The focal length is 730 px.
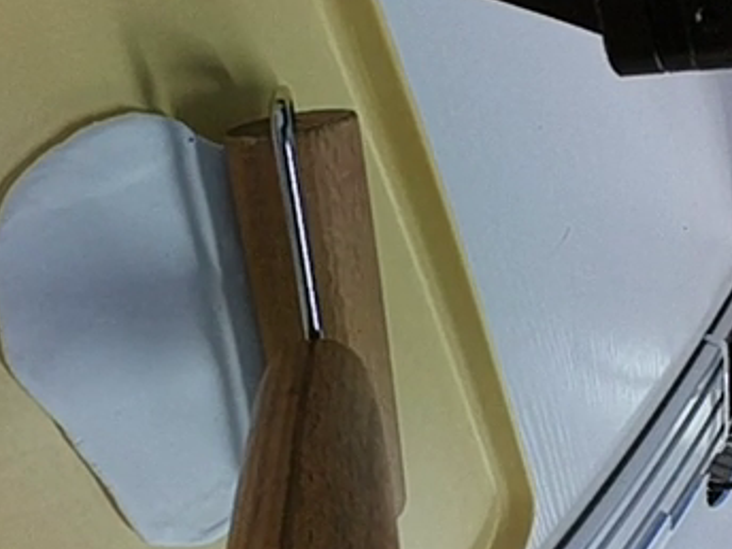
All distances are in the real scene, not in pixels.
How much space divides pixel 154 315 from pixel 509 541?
19.6 centimetres

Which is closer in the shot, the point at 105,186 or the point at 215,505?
the point at 105,186

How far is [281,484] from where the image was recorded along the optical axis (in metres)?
0.095

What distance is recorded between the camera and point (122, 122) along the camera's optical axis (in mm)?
145

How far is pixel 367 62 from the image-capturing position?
0.187 m

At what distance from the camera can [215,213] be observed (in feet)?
0.537

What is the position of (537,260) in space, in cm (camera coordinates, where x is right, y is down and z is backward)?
(6.4, -0.5, -26.4)

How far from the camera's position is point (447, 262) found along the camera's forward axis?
0.220 m

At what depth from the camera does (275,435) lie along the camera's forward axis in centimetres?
10.8

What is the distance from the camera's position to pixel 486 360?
240mm

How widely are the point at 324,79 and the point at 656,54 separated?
0.096 metres

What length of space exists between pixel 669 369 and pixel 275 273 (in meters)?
0.303

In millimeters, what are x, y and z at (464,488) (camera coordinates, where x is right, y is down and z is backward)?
(37, 79, -260)

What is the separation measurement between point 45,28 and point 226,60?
0.145 feet

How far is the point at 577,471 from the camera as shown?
1.070ft

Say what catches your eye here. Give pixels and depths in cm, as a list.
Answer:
- roller (315, 252): 14.3 cm

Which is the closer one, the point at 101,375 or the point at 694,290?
the point at 101,375

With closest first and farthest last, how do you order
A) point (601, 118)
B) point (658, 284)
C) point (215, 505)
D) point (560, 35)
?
point (215, 505) < point (560, 35) < point (601, 118) < point (658, 284)
